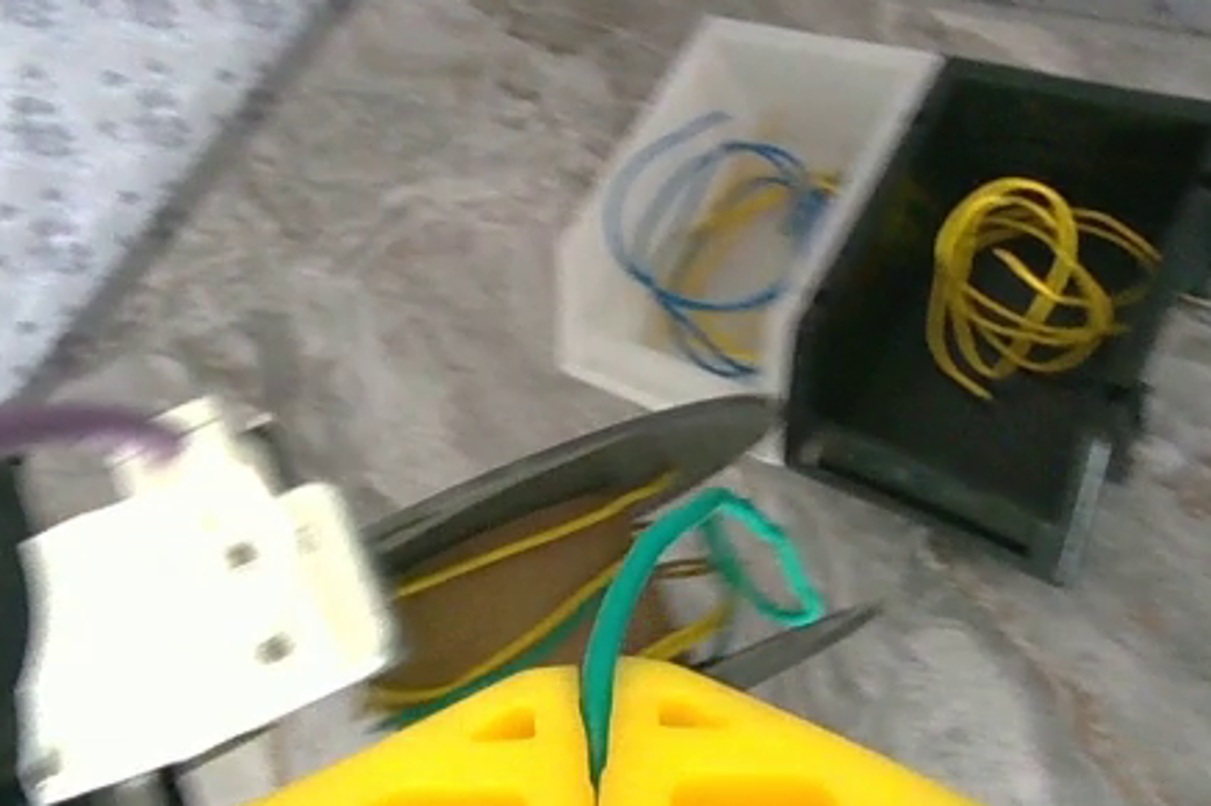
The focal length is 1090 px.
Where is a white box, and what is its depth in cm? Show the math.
Location: (835, 101)
Edge pixels: (631, 400), (807, 33)
Span in the image = sqrt((807 - 631)^2 + (400 - 33)^2) = 407 px
Real span: about 18.7 cm
Depth = focal length * real span / span in the image = 1090 * 18.7 / 407 = 50.1 cm
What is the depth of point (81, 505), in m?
0.66
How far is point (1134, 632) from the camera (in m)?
0.39
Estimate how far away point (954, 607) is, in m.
0.42
